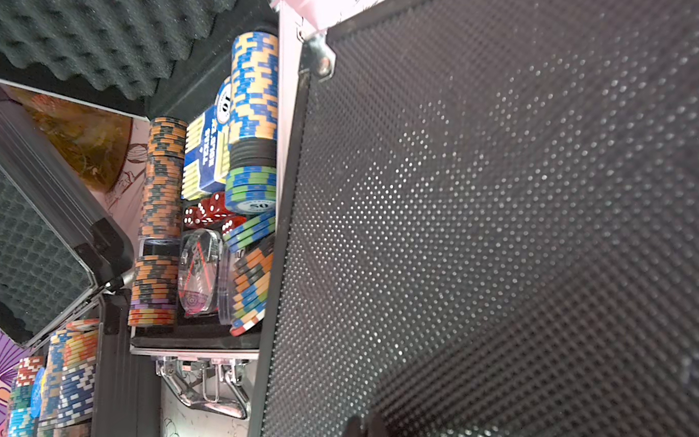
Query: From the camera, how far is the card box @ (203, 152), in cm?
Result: 29.0cm
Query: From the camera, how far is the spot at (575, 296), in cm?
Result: 6.9cm
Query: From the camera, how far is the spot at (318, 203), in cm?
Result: 12.7cm
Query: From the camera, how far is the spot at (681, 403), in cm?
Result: 5.6cm
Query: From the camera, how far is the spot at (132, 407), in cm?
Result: 29.5cm
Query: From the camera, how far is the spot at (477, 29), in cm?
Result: 9.5cm
